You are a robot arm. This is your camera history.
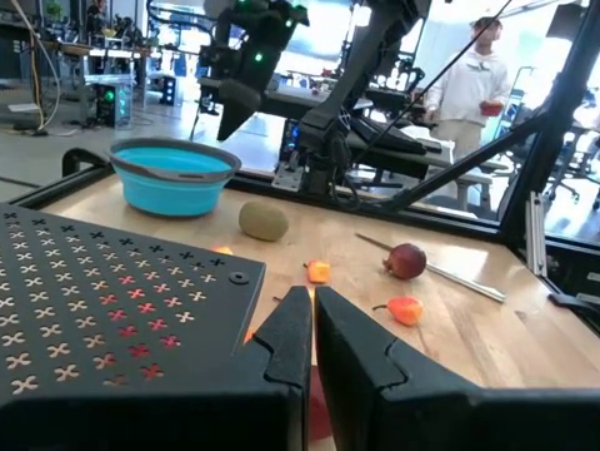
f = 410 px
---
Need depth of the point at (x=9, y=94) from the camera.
It's roughly 441.9 cm from the lens.

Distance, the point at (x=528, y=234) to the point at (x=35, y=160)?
Approximately 356.3 cm.

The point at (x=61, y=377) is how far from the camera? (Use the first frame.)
11.3 cm or so.

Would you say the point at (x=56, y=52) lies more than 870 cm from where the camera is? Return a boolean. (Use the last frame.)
false

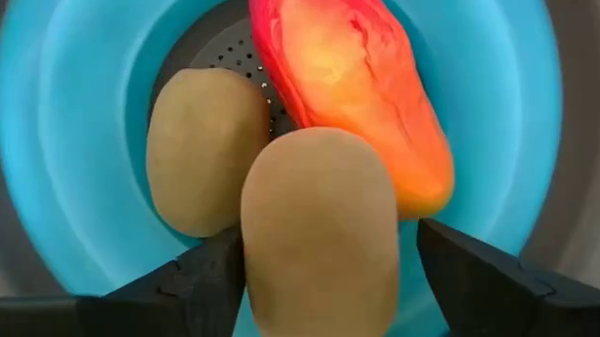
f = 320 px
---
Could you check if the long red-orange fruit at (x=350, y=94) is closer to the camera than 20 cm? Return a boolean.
true

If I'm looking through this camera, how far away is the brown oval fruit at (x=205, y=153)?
The depth is 11.7 cm.

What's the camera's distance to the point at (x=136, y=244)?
Approximately 12.3 cm.

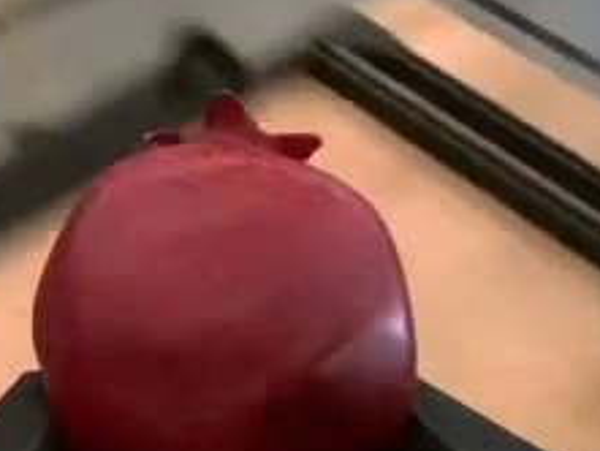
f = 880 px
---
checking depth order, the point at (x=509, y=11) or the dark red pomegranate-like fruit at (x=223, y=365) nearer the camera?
That would be the dark red pomegranate-like fruit at (x=223, y=365).

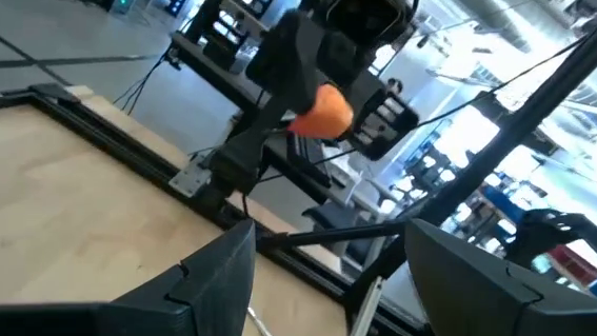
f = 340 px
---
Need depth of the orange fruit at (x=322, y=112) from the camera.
The camera is 19.3 cm from the orange fruit at (x=322, y=112).

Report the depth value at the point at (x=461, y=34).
Close to 466.9 cm.

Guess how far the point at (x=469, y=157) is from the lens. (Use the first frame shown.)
Its depth is about 71.7 cm.

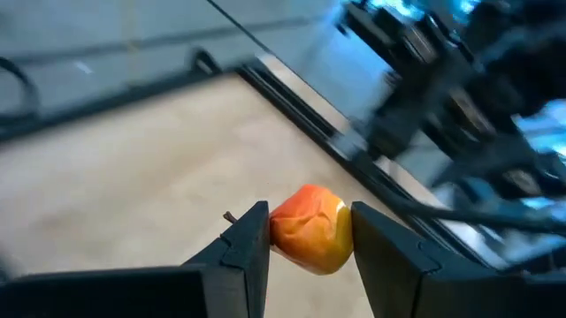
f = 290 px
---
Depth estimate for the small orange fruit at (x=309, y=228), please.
The depth is 9.1 cm.

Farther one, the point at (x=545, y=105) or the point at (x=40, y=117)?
The point at (x=40, y=117).

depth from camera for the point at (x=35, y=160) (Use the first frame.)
The depth is 314.1 cm.

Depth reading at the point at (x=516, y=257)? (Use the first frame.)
The depth is 70.7 cm.

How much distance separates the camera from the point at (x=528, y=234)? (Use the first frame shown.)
Maybe 70.6 cm.

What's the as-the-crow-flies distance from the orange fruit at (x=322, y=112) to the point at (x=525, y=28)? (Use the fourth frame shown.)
Roughly 456.7 cm in a straight line.

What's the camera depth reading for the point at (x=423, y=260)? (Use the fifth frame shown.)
6.3 cm, roughly.

